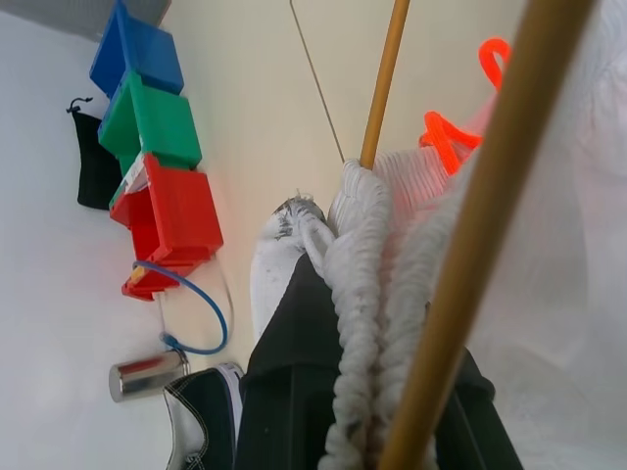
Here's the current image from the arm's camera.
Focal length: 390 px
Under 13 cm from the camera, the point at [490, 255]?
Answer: Yes.
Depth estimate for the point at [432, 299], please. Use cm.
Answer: 6.7 cm.
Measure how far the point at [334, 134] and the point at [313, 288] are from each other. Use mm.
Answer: 278 mm.
